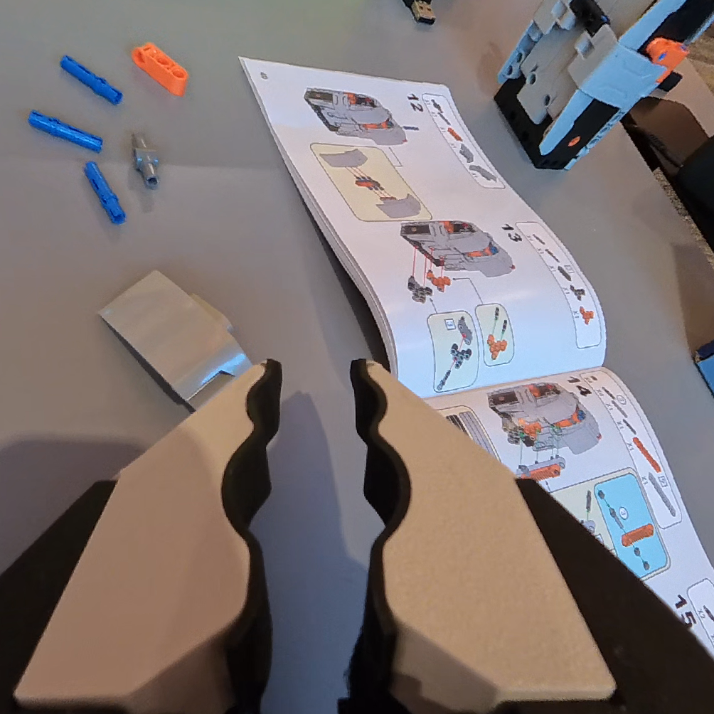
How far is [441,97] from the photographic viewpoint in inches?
13.33

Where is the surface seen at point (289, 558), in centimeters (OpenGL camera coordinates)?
(-2.1, -6.2, -16.6)

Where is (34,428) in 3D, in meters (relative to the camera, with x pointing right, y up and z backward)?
(-0.090, -0.021, -0.153)

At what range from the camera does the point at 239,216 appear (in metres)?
0.23

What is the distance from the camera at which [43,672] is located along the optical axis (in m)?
0.06

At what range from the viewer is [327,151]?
10.54 inches

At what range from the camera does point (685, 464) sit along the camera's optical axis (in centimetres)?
27.5

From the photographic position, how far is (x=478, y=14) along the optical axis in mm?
419

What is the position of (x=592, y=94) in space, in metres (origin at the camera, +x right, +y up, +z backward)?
(0.115, 0.127, -0.308)

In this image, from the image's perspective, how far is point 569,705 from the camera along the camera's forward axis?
0.06m

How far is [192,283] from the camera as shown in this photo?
0.20 meters

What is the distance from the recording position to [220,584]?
0.238 ft

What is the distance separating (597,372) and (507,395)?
0.204 ft
